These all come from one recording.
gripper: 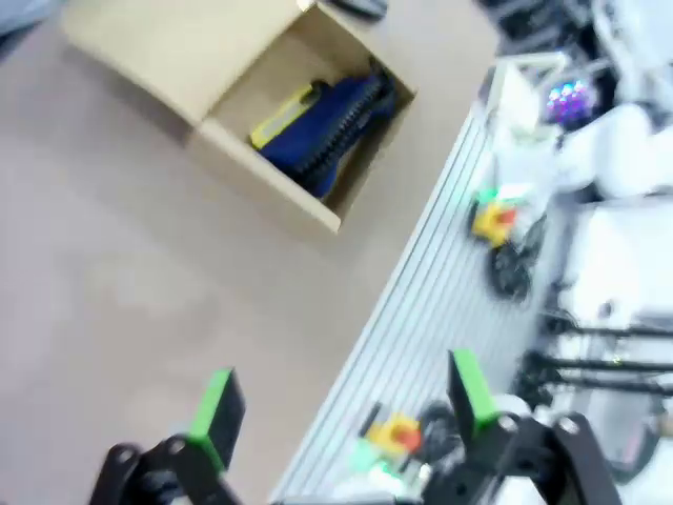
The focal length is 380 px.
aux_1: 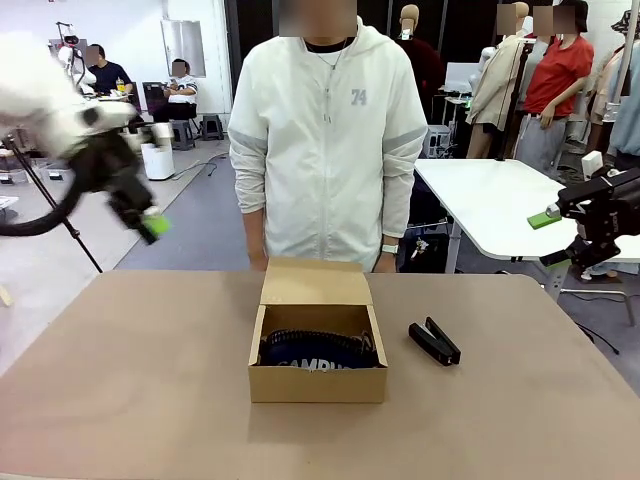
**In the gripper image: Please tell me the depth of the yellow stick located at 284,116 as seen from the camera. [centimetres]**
About 46.2 centimetres

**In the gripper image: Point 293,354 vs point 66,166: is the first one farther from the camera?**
Yes

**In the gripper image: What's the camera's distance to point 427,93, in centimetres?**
About 60.2 centimetres

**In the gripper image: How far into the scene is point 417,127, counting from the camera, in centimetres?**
About 58.5 centimetres

